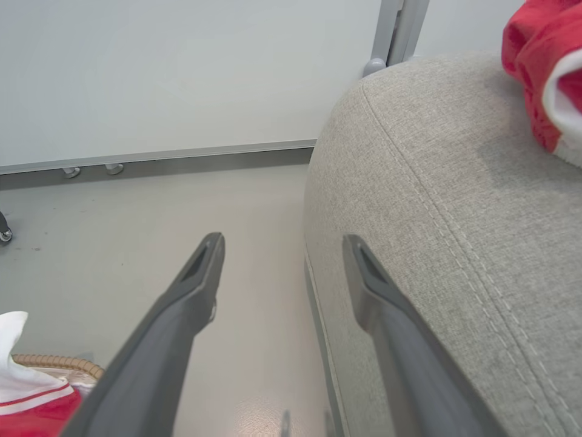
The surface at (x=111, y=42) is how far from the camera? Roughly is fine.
45 centimeters
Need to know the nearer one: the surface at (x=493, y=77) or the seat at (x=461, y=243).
the seat at (x=461, y=243)
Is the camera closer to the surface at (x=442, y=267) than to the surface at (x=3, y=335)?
yes
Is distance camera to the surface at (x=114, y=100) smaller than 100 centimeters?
yes
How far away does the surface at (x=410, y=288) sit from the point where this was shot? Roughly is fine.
17 centimeters
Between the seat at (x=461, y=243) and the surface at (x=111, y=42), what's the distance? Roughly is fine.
56 centimeters
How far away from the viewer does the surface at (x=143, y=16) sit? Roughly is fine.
43 centimeters
